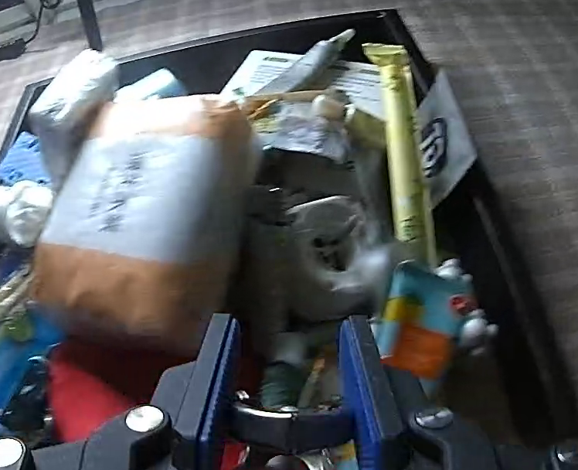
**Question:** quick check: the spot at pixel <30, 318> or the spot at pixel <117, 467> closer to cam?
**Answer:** the spot at pixel <117, 467>

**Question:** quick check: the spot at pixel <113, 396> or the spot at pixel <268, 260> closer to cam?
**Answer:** the spot at pixel <113, 396>

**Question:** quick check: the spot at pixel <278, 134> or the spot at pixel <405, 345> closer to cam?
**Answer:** the spot at pixel <405, 345>

